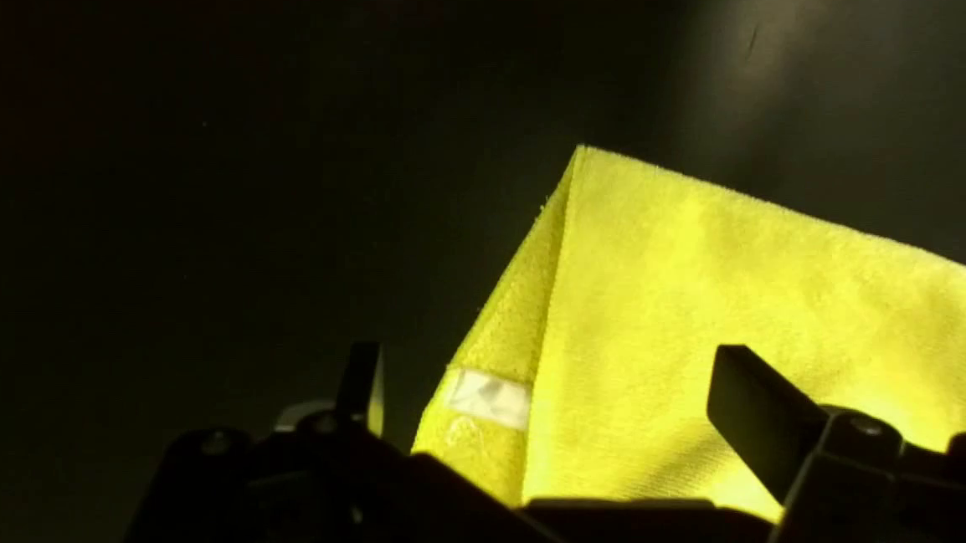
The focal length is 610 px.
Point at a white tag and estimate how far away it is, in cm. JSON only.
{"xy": [490, 397], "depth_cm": 26.9}
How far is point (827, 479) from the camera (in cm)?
9.2
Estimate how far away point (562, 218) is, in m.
0.267
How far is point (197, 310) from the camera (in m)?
0.313
